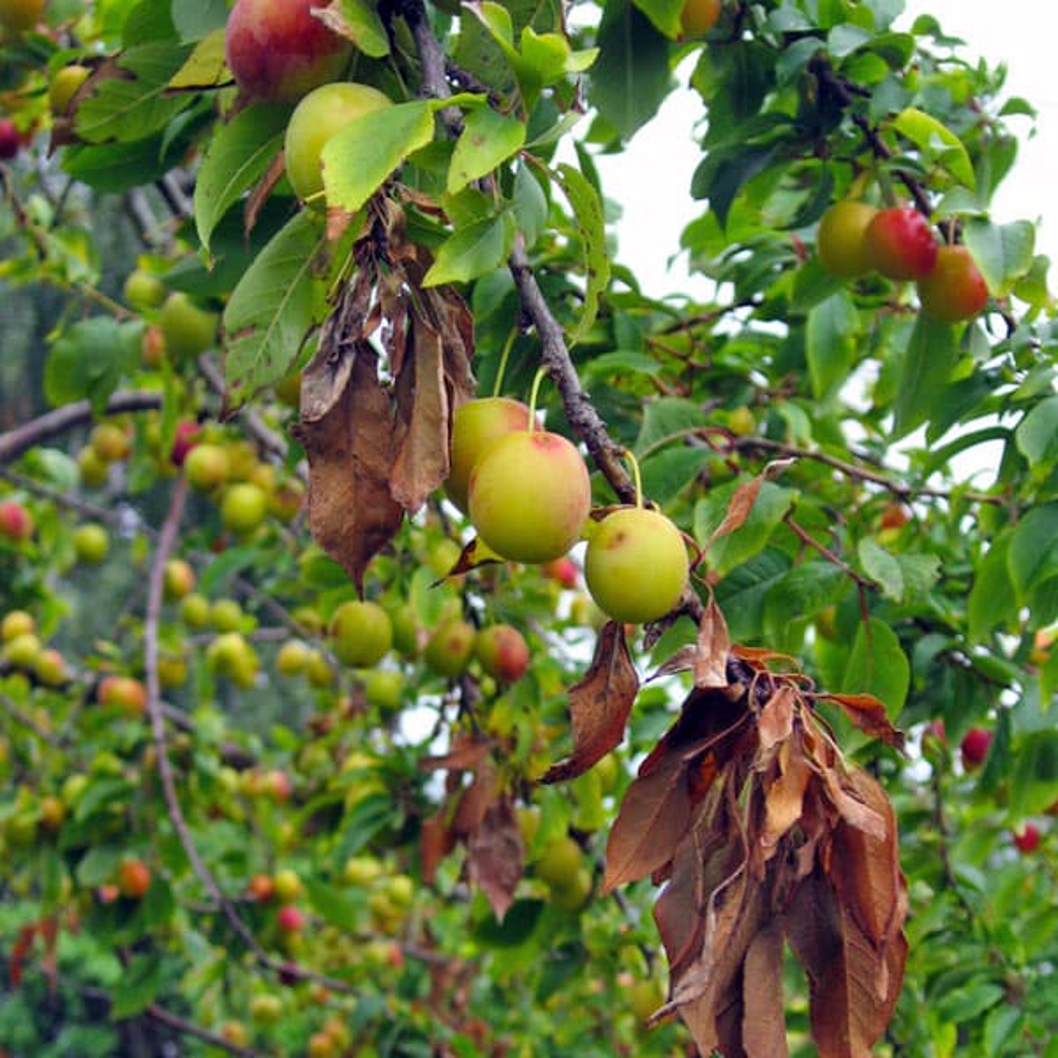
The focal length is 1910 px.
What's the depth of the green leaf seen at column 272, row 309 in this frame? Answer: Around 22 inches.
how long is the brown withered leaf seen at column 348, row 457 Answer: Around 3 inches.
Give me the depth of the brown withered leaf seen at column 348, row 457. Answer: Around 21 inches.
